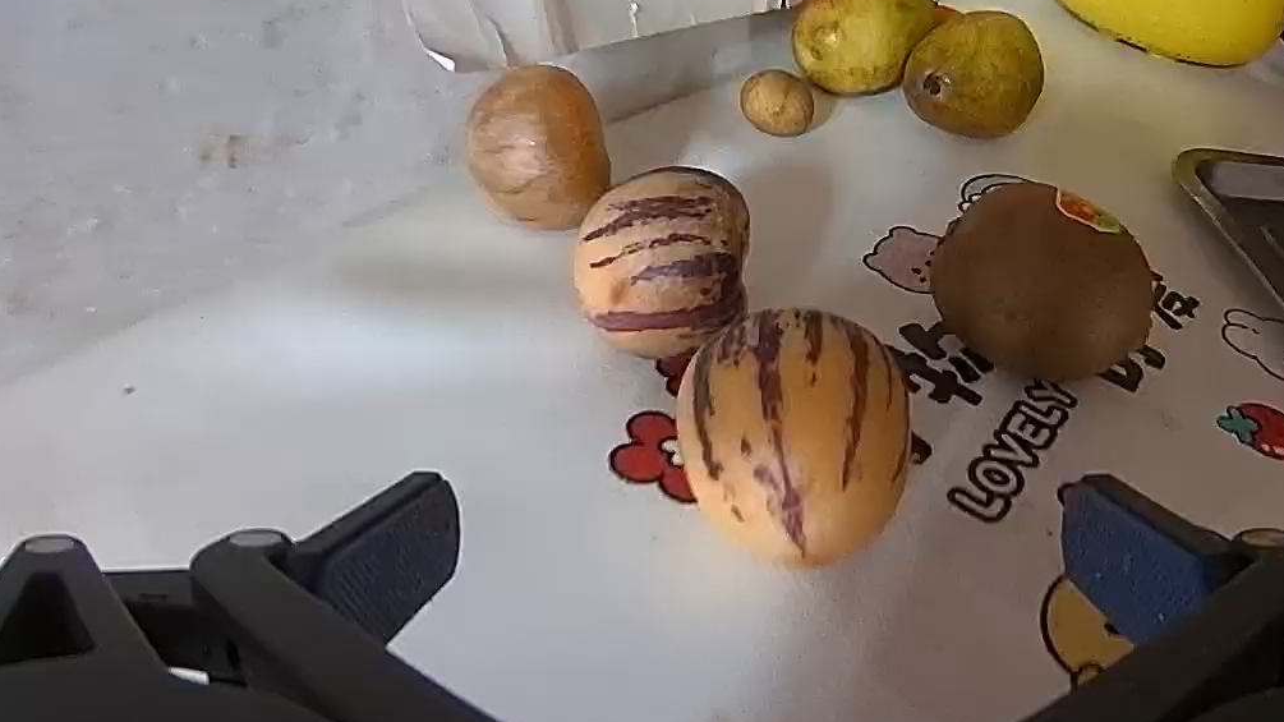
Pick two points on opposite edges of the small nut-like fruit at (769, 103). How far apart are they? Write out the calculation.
True size ≈ 3.2 cm
Endpoints: (740, 103), (820, 103)
Size in pixels = 820 − 740 = 80 px
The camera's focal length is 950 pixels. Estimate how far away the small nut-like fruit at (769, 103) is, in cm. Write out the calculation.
Depth = focal length × true size / size in pixels = 950 × 3.2 / 80 = 38.0 cm
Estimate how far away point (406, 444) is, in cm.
20.8
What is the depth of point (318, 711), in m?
0.064
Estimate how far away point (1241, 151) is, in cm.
44.6
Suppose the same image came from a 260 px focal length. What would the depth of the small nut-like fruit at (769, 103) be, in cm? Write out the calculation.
Depth = focal length × true size / size in pixels = 260 × 3.2 / 80 = 10.4 cm
